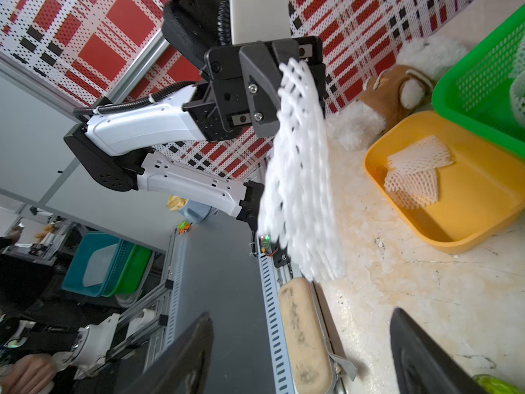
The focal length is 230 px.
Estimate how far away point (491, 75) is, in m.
0.409
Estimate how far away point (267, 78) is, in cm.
15.8
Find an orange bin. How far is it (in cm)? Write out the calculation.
Position in the image: (487, 185)
Opposite edges: (403, 120), (499, 230)
Apparent size = √((499 - 403)² + (230 - 120)²) = 146 px
Actual size ≈ 24.5 cm
Depth = focal length × actual size / apparent size = 230 × 24.5 / 146 = 38.6 cm
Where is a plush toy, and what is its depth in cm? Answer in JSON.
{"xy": [396, 91], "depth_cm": 47.2}
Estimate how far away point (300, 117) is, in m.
0.098
